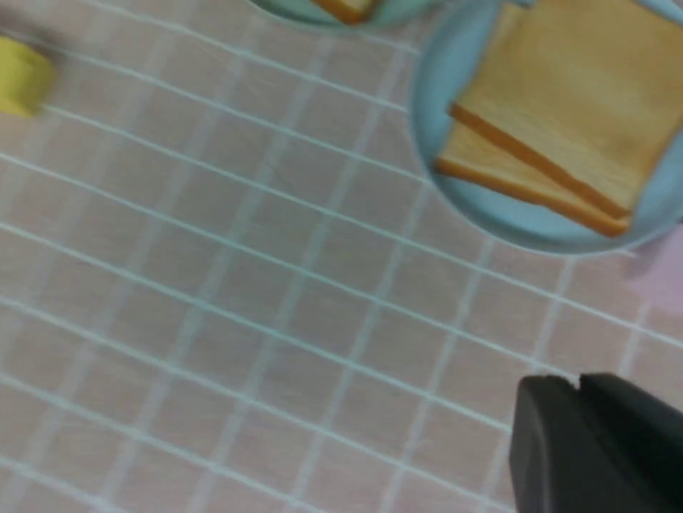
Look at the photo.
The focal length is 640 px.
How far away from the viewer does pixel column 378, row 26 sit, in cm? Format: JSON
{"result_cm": 42.7}
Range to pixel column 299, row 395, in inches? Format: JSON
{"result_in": 14.4}
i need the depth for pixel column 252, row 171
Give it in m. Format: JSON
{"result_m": 0.400}
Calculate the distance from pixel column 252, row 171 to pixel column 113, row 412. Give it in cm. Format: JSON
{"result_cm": 16.4}
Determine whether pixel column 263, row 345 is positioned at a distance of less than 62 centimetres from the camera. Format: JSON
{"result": true}
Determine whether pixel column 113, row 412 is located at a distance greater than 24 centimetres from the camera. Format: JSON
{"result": true}
